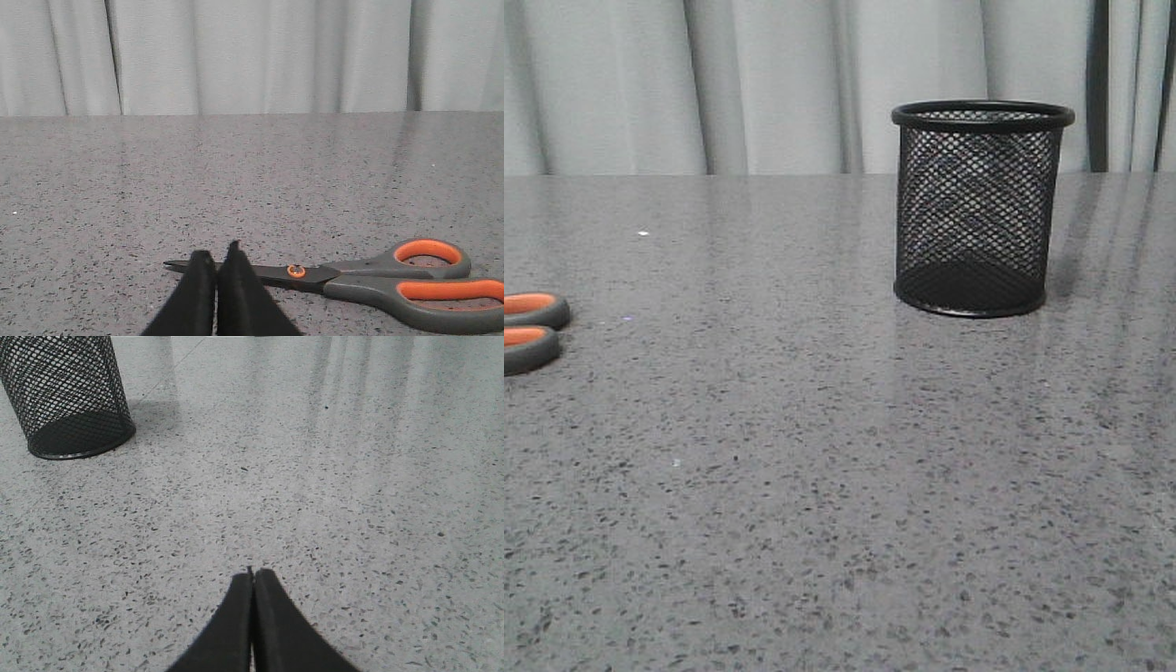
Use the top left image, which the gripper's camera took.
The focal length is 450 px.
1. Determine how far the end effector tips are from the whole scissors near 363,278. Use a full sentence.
From the fingertips, the distance to the whole scissors near 363,278 comes to 16.7 centimetres.
